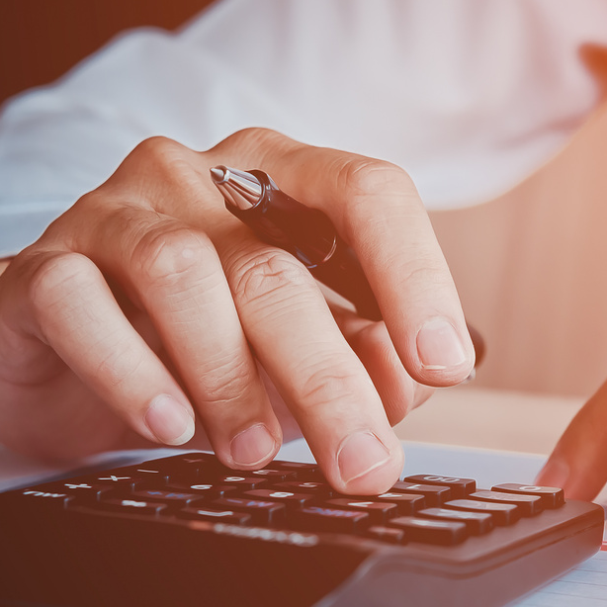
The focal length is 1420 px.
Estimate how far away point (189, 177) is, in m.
0.43
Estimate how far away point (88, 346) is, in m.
0.39
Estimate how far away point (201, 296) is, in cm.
37.6
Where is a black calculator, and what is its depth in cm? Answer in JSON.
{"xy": [212, 551], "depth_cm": 27.6}
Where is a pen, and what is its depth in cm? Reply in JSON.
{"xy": [304, 238], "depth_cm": 39.8}
